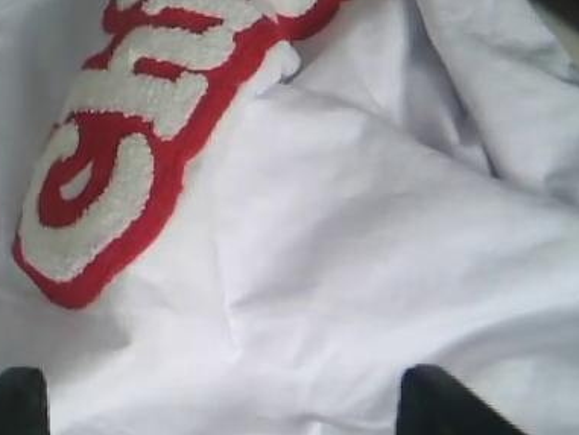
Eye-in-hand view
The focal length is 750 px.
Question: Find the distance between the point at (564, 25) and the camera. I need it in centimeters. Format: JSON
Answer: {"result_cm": 35.9}

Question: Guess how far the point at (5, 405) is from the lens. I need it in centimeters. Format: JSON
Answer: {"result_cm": 9.7}

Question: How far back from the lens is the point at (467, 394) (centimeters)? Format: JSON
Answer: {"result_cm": 10.7}

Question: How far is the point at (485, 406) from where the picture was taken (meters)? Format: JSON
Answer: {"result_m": 0.104}

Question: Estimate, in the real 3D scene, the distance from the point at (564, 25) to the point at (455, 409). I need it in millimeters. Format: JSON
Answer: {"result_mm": 300}

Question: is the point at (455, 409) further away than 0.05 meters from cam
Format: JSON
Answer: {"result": true}

